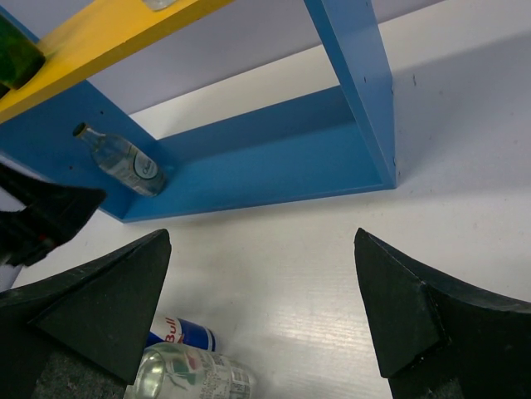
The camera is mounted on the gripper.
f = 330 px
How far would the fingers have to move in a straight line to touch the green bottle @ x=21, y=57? Estimated at 42.4 cm.
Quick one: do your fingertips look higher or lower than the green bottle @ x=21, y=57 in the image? In the image, the fingertips appear lower than the green bottle @ x=21, y=57.
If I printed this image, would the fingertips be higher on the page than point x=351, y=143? No.
